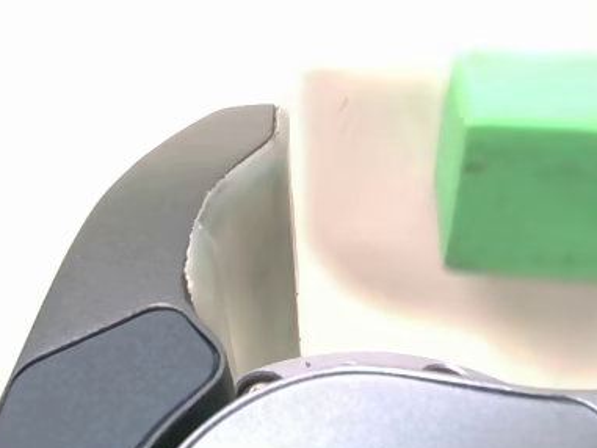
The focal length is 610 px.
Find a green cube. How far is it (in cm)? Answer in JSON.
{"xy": [557, 151], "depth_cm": 12.1}
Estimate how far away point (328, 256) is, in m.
0.20
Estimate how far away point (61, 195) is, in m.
0.20
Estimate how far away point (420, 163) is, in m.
0.17
